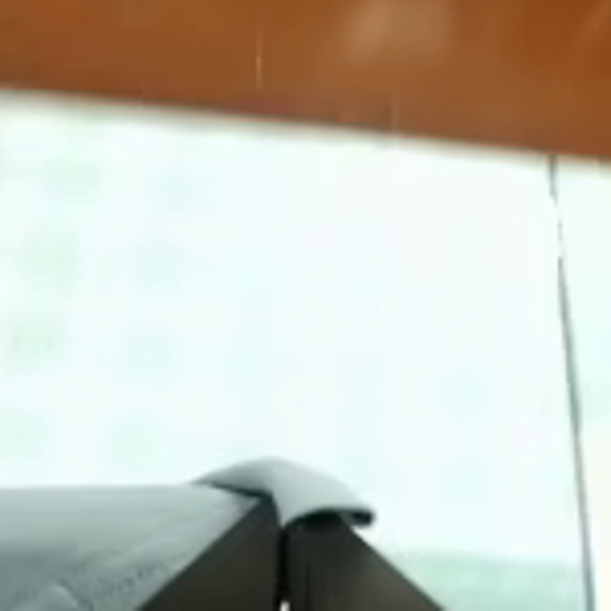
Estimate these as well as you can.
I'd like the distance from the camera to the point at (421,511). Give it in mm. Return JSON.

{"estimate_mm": 652}

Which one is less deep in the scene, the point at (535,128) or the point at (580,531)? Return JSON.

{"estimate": "point at (580,531)"}

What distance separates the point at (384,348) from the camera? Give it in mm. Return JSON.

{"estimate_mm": 711}

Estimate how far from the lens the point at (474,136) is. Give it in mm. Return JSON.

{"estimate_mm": 824}

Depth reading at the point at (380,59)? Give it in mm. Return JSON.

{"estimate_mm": 845}

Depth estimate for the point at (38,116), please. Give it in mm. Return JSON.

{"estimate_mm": 764}

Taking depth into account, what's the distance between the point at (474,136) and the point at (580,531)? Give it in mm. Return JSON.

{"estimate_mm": 350}

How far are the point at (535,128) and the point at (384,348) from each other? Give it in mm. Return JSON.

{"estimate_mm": 269}

